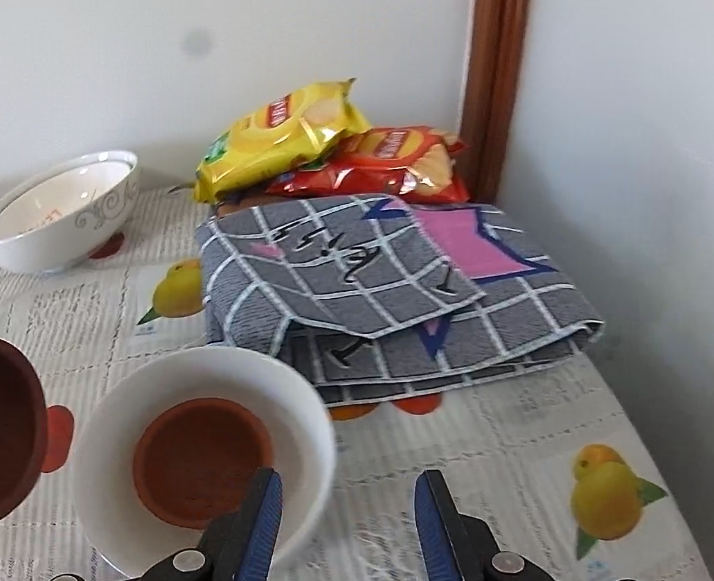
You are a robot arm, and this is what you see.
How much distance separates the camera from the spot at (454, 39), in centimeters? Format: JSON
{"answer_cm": 51}
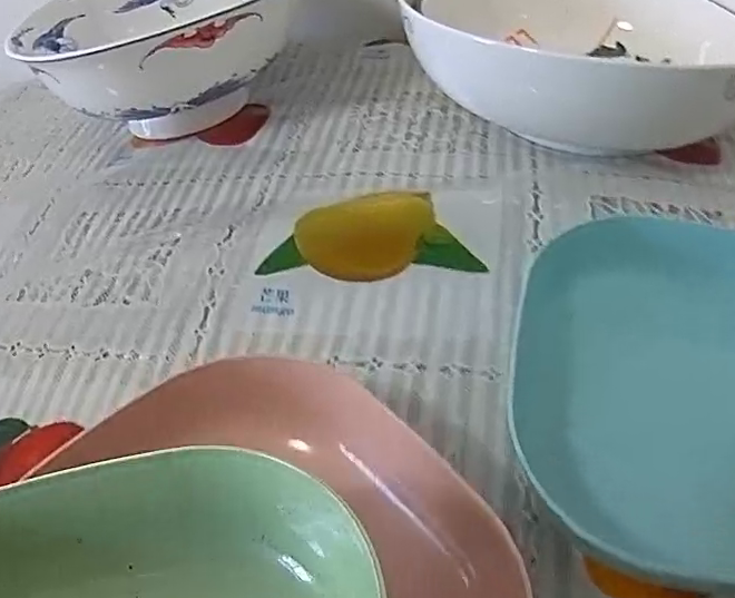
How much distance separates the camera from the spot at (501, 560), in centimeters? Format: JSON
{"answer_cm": 15}
